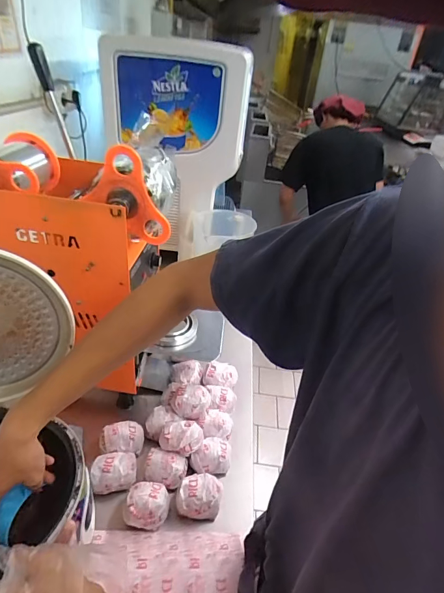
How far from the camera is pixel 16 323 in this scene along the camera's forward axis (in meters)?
0.539

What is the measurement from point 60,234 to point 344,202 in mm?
473

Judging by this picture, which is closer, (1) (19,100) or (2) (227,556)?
(2) (227,556)

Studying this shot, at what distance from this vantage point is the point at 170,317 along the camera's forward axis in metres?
0.444

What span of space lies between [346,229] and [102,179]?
0.407 meters

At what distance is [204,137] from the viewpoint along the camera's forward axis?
112.3cm

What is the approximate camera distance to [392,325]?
261 mm

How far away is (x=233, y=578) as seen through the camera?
583mm

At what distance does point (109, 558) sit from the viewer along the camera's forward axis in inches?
16.33

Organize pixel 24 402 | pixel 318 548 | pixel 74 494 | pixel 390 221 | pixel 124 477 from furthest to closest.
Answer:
pixel 124 477 → pixel 74 494 → pixel 24 402 → pixel 318 548 → pixel 390 221

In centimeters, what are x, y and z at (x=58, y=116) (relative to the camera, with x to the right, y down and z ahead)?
(-33.8, -37.1, 75.3)

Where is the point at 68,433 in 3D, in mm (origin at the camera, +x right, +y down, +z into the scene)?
(-236, 209, 559)

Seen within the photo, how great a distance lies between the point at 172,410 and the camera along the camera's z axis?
0.784m

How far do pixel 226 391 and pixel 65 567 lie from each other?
49.5 cm

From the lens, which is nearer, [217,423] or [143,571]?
[143,571]

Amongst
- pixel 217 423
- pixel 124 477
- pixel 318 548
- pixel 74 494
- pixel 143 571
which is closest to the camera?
pixel 318 548

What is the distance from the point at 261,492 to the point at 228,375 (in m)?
0.959

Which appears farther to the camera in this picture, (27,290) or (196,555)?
(196,555)

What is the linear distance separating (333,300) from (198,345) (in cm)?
50.9

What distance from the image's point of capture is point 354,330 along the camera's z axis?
0.291 metres

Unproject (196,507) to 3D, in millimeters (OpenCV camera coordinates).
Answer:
(-44, 368, 636)

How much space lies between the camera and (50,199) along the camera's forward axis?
1.871 feet

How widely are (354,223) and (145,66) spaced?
1323 mm
